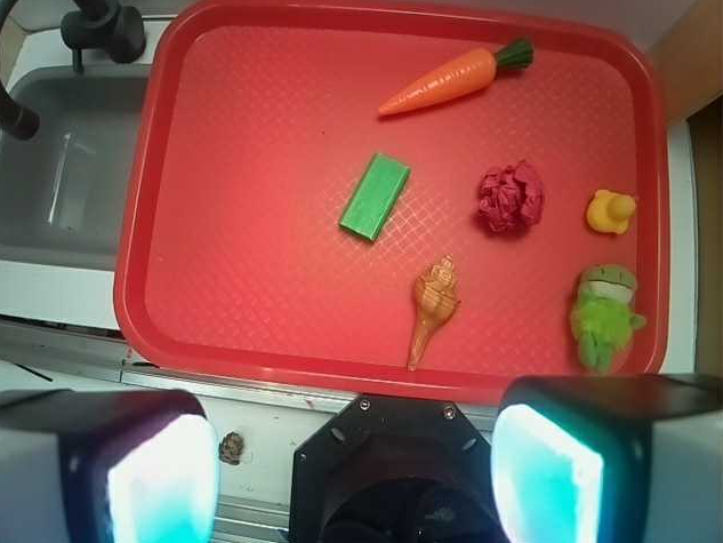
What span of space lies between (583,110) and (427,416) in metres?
0.27

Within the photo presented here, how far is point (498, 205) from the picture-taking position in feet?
0.84

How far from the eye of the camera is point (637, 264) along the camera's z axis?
28.1 cm

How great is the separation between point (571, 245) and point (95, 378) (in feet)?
1.26

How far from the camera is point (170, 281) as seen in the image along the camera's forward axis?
0.916ft

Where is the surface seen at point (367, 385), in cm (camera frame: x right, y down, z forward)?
(0.4, 7.9, 26.1)

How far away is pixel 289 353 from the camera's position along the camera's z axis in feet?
0.90

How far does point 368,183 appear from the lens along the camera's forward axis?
27.4cm

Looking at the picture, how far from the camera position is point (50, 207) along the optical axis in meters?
0.29

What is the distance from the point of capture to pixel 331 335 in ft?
0.91

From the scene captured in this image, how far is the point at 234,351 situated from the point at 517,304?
21.1 cm

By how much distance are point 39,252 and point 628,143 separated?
1.613ft

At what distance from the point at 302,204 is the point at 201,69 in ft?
0.48

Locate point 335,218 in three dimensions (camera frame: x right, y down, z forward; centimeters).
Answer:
(-2.0, -4.0, 28.5)

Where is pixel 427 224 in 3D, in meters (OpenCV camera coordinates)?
(0.050, -0.035, 0.285)

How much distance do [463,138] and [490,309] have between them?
13.2cm

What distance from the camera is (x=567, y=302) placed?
10.96 inches

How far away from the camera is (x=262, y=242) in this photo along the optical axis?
0.28 meters
